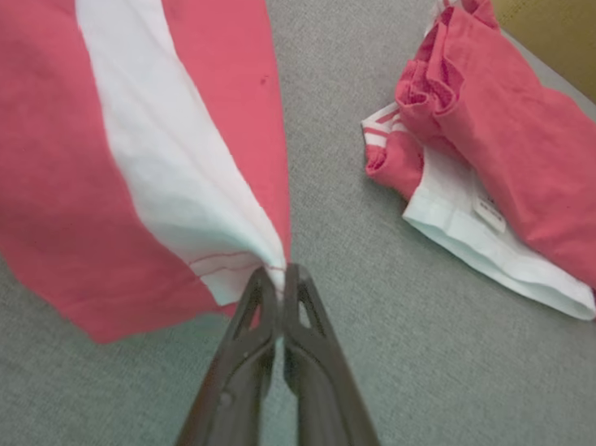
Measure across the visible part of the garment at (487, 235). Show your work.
True span ≈ 16.2 cm
Edge pixels: (364, 131), (586, 319)
Span in the image = √((586 − 364)² + (319 − 131)²) = 291 px
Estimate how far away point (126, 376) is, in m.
0.147
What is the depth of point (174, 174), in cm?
9.7
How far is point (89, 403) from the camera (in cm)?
14.2
